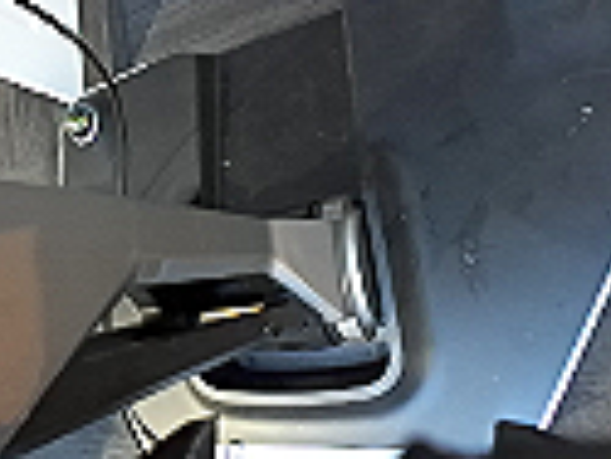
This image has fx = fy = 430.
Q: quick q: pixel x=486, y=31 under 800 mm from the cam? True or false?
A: true
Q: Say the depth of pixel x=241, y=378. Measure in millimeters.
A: 441 mm
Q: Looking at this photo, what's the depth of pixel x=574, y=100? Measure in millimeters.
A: 368 mm
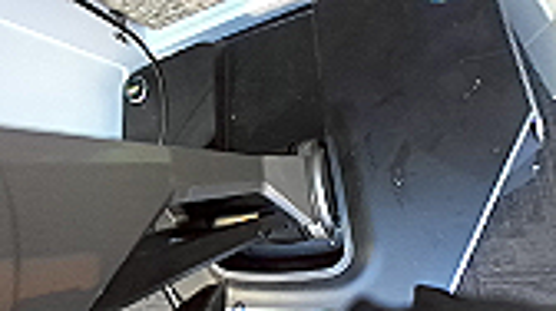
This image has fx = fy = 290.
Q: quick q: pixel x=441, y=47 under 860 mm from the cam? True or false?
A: true
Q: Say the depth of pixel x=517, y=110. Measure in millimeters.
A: 328 mm
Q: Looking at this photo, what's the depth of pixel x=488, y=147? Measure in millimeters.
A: 334 mm
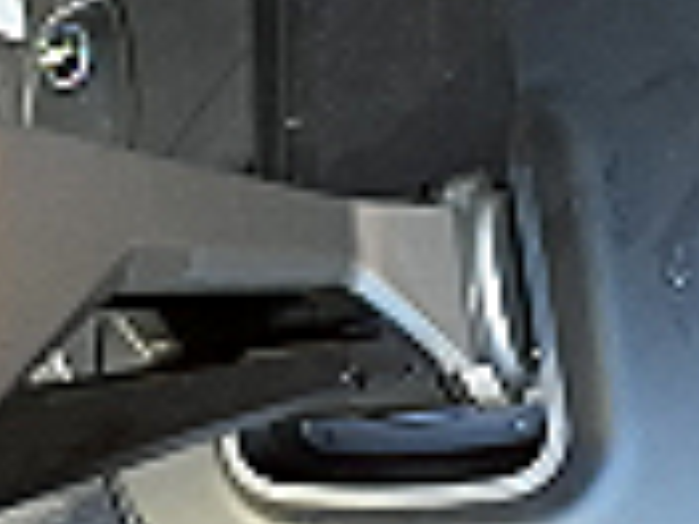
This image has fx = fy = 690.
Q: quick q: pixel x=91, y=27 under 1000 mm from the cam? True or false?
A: true
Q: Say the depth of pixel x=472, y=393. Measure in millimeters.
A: 344 mm
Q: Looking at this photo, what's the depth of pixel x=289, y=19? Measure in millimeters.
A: 549 mm
